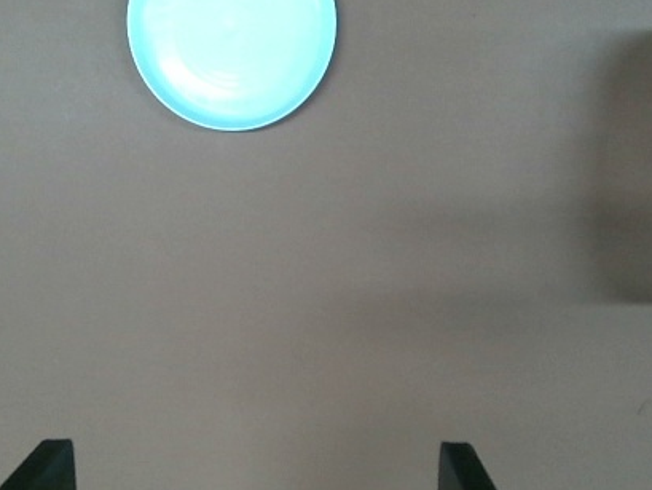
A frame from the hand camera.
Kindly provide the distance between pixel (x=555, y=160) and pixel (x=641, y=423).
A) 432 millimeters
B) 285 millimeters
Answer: B) 285 millimeters
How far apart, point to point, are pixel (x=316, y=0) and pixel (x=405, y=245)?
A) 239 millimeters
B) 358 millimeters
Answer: A) 239 millimeters
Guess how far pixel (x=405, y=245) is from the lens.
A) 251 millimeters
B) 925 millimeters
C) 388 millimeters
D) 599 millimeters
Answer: D) 599 millimeters
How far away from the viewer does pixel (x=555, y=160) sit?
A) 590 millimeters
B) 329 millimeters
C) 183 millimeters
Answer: A) 590 millimeters
